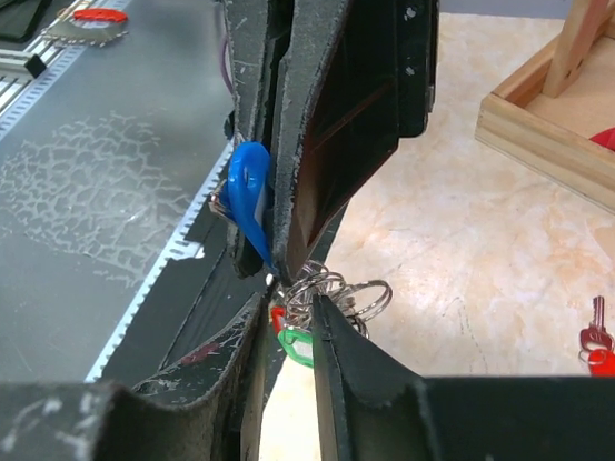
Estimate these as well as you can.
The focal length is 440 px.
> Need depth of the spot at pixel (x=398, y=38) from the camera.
137 mm.
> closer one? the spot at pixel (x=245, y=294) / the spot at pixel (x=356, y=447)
The spot at pixel (x=356, y=447).
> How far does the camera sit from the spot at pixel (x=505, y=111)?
426 mm.
